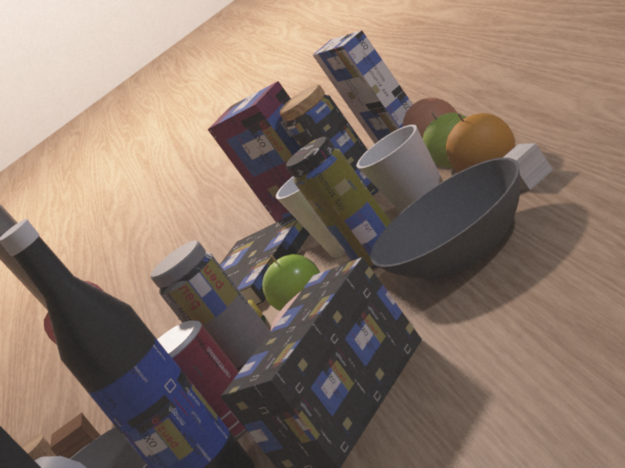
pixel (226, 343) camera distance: 1.4 m.
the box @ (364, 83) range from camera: 1.7 m.
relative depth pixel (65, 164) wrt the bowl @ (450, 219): 2.4 m.
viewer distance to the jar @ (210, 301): 1.4 m.
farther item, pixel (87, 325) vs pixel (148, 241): Pixel (148, 241).
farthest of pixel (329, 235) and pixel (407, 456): Pixel (329, 235).
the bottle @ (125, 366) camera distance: 1.2 m.
